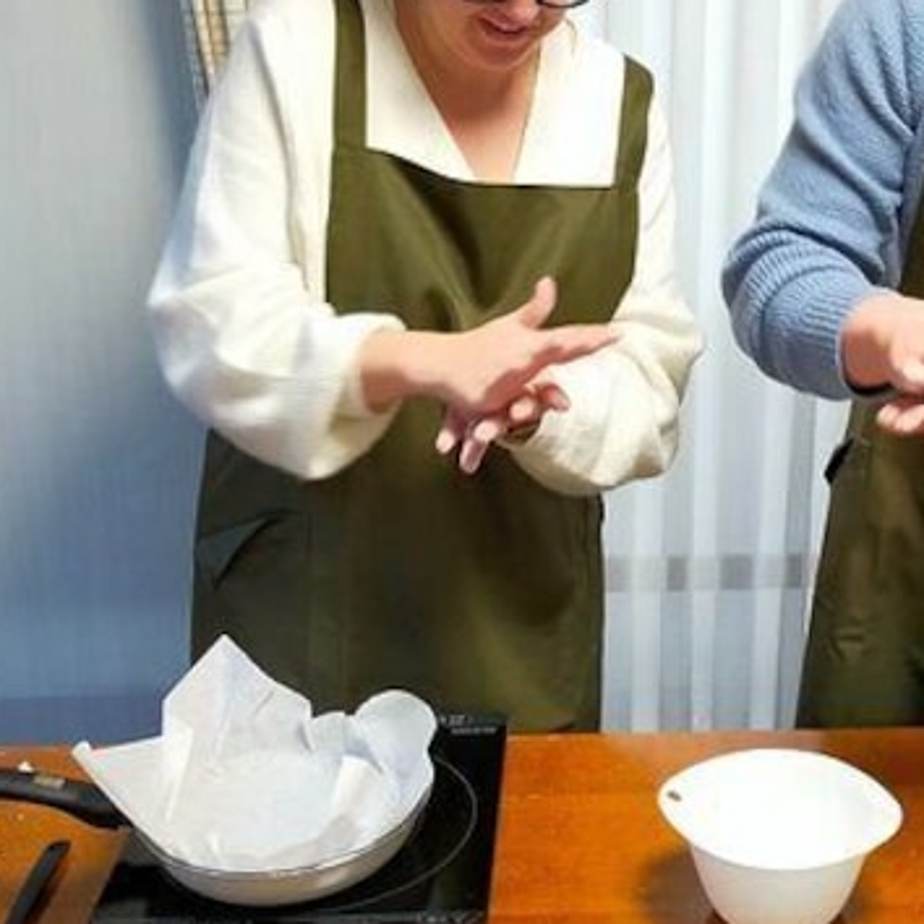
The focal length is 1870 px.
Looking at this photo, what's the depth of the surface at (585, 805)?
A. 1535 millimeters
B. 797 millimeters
A
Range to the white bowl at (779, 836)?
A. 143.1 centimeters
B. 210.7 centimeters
A
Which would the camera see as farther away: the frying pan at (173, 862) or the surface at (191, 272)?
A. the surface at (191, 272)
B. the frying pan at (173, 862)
A
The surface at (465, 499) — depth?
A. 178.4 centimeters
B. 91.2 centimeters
A
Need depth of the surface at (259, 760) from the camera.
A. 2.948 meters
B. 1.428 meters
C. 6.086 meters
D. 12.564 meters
B
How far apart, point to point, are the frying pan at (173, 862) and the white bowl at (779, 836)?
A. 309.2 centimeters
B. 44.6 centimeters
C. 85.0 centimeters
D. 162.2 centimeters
B
